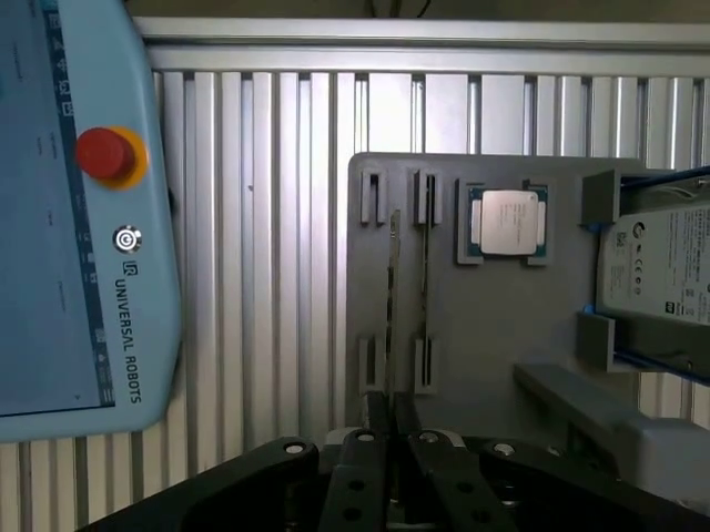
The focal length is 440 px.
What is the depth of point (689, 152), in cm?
31.1
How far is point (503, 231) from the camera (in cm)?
28.7
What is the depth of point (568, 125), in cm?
30.7
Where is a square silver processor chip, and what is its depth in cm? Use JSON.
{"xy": [508, 211], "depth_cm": 28.6}
